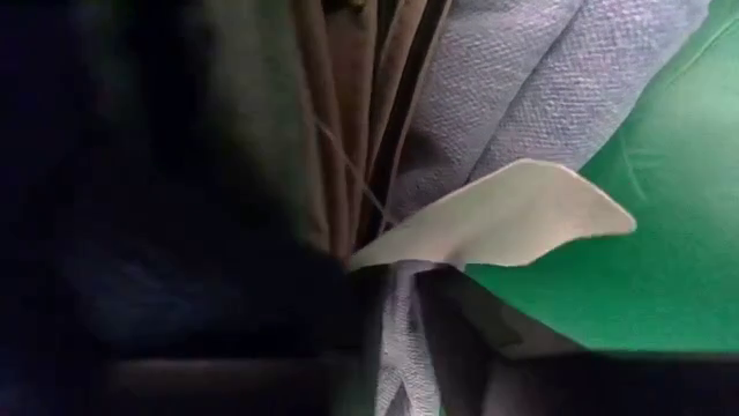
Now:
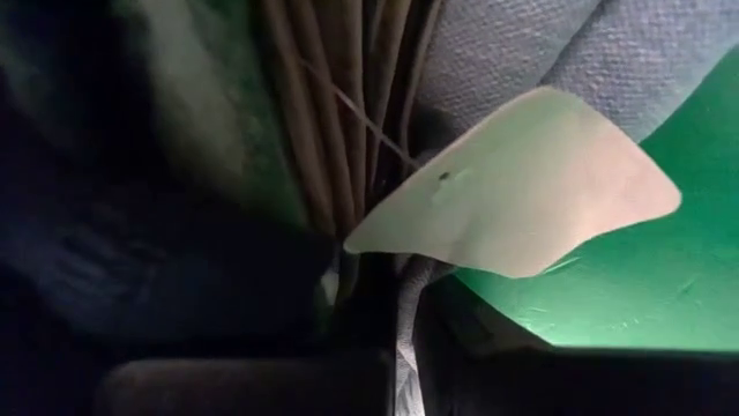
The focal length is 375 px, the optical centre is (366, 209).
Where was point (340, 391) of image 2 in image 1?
on the gripper
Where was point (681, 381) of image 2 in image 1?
on the gripper
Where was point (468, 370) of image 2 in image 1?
on the gripper
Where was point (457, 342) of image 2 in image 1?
on the gripper
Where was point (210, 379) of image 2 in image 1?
on the gripper
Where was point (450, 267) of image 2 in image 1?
on the gripper
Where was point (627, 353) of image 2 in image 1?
on the gripper
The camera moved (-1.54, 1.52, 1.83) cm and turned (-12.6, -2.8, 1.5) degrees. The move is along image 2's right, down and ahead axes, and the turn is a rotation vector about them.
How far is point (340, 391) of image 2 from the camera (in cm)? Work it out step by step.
In image 1: it moves with the camera, so can't triangulate
Depth: about 3.5 cm
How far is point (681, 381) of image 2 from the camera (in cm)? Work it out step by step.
In image 1: it moves with the camera, so can't triangulate
Depth: about 3.4 cm
